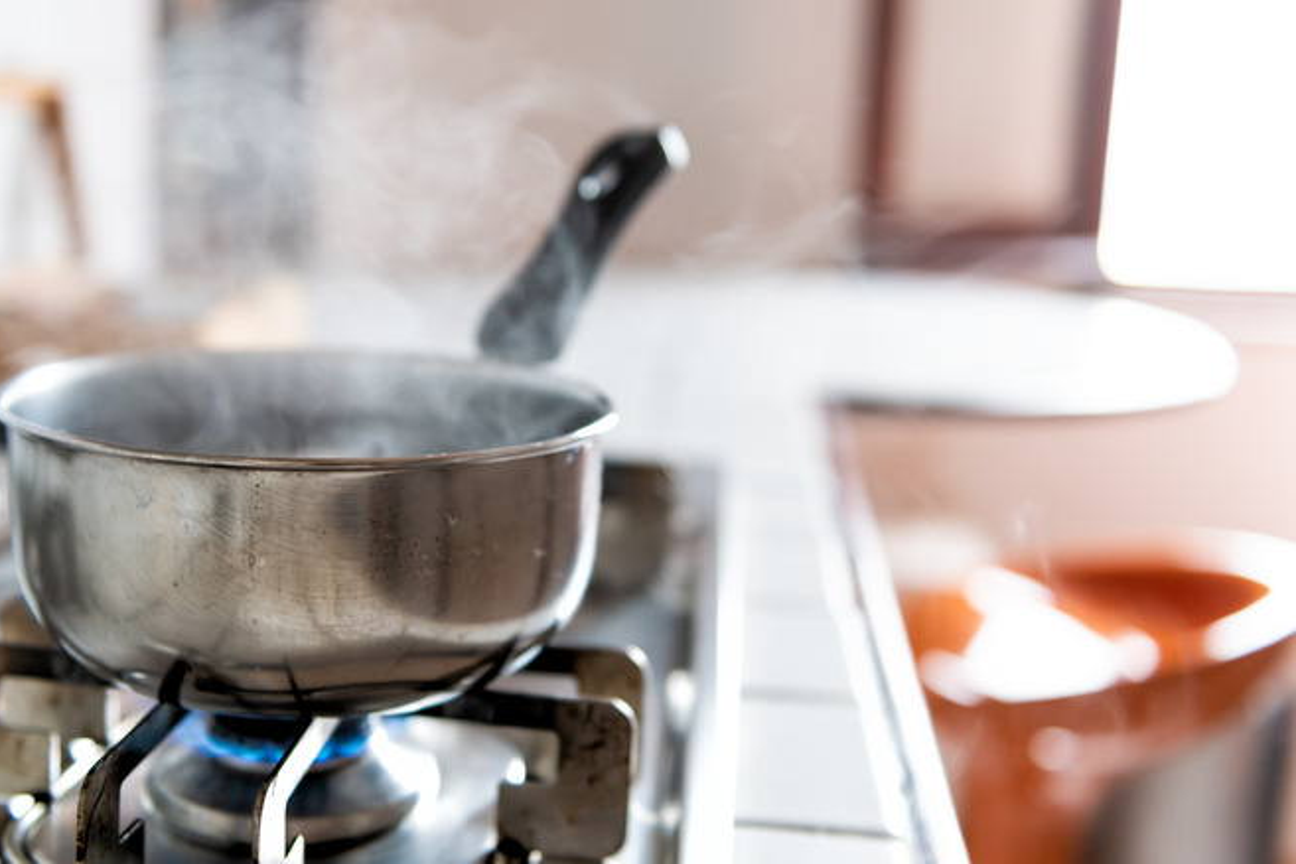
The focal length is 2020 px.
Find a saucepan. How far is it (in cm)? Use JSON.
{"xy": [324, 500], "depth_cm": 45.9}
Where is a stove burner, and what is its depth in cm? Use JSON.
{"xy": [249, 758], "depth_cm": 52.1}
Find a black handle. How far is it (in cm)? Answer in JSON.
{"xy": [576, 247], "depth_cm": 60.8}
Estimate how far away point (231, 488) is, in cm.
45.9
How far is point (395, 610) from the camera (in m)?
0.471
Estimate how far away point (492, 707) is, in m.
0.535
